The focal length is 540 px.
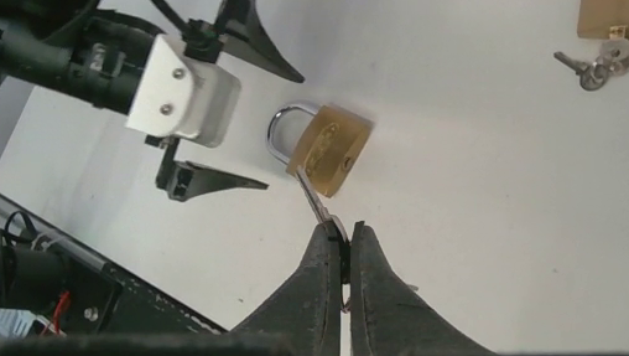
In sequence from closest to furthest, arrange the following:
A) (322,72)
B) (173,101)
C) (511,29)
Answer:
(173,101) < (511,29) < (322,72)

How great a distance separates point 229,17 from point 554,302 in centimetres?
27.2

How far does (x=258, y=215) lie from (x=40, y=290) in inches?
10.01

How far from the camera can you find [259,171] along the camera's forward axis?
0.499m

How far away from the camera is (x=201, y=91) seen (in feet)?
0.915

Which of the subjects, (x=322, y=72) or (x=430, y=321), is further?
(x=322, y=72)

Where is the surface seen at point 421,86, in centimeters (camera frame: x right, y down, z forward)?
(8.8, -7.5, 43.0)

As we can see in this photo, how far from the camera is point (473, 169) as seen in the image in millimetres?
386

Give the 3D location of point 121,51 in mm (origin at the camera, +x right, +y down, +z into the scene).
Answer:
(-117, -78, 336)

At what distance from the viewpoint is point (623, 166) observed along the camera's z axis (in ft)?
1.086

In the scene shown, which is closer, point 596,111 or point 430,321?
point 430,321

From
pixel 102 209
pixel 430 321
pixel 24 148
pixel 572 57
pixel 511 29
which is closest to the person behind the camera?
pixel 430 321

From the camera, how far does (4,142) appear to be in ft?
2.698

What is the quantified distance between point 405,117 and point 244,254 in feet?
0.610

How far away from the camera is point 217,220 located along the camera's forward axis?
50.9cm

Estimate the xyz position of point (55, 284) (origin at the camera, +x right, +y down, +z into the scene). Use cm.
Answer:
(-26.8, 11.0, 57.2)

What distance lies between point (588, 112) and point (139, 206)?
438 millimetres

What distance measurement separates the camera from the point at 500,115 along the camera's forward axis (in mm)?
387

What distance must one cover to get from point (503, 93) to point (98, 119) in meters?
0.484

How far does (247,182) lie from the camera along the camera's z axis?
420mm

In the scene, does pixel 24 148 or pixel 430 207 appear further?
pixel 24 148

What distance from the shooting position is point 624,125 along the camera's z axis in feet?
1.107

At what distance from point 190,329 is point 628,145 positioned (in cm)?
38.5
